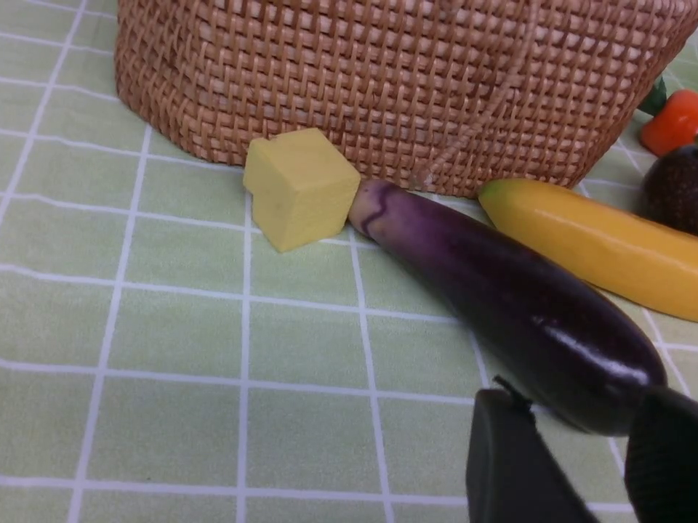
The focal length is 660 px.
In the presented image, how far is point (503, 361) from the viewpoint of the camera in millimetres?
258

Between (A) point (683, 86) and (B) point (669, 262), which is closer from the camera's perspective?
(B) point (669, 262)

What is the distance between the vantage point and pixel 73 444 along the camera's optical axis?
19.6 centimetres

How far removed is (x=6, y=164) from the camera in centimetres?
27.1

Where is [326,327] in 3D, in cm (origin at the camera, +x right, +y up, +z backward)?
(-0.9, -2.7, -26.0)

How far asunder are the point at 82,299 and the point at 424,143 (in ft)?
0.536

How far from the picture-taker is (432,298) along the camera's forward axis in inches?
11.50

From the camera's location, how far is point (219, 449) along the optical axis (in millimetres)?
210

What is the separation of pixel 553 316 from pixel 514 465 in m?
0.162

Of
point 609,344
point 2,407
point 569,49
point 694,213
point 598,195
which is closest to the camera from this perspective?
point 2,407

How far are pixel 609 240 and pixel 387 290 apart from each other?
0.343 feet

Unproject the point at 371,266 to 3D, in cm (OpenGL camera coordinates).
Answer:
(1.0, -0.2, -29.5)

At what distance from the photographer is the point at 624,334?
0.780 feet

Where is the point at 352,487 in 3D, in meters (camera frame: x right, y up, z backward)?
(0.001, -0.074, -0.215)

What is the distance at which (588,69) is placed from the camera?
283 millimetres

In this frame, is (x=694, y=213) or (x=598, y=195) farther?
(x=598, y=195)

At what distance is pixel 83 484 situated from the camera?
189 mm

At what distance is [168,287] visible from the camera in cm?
25.1

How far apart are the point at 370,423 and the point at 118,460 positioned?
0.284 ft

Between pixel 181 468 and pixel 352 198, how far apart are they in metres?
0.135

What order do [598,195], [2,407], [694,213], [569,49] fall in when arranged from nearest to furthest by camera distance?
1. [2,407]
2. [569,49]
3. [694,213]
4. [598,195]

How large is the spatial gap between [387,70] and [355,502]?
171 mm

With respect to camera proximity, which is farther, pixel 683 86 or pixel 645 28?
pixel 683 86
